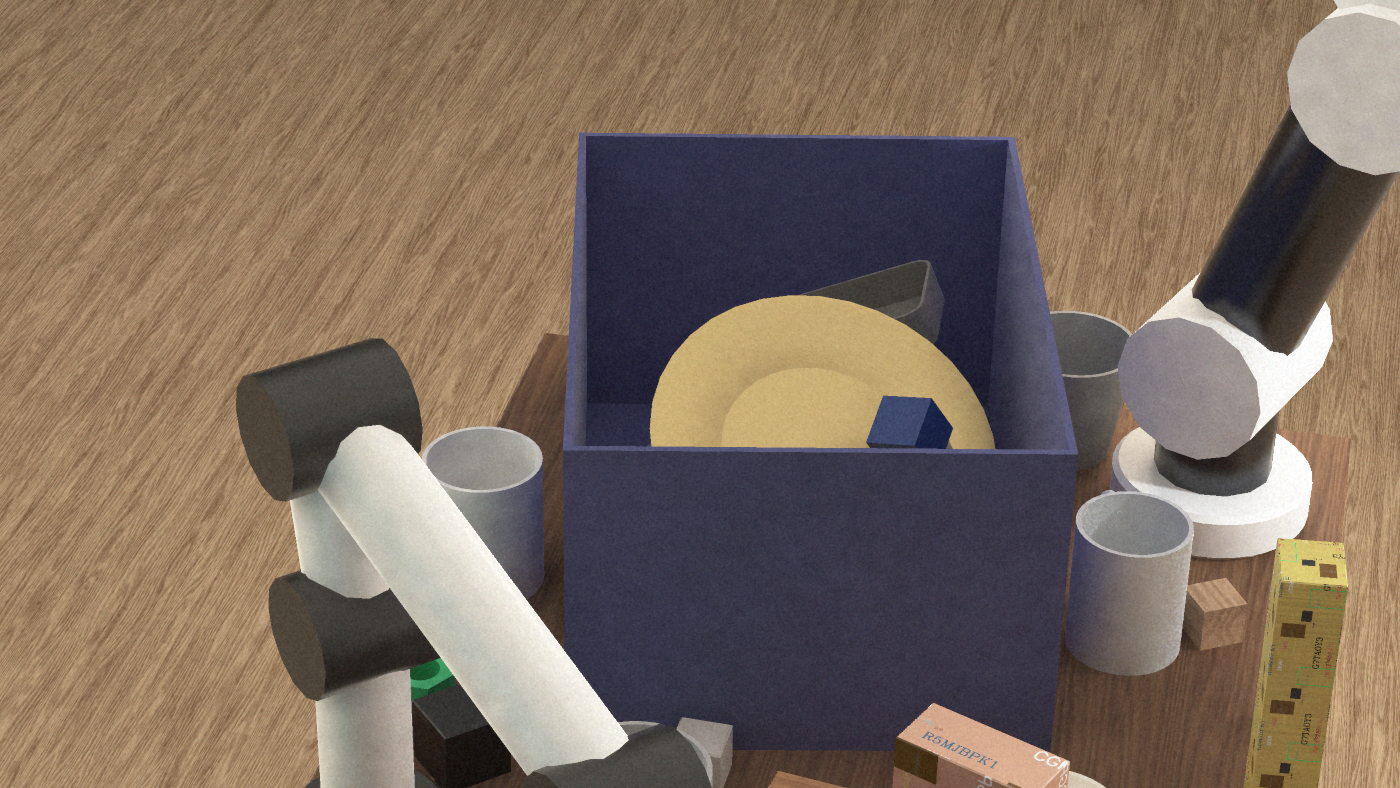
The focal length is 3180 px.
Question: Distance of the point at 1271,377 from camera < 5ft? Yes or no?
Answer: no

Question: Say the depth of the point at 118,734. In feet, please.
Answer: 9.6ft

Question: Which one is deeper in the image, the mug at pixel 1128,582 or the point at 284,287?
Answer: the point at 284,287

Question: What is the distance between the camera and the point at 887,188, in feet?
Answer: 7.2ft

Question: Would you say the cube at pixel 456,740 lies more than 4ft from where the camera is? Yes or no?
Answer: yes

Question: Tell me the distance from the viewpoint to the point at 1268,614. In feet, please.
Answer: 6.1ft

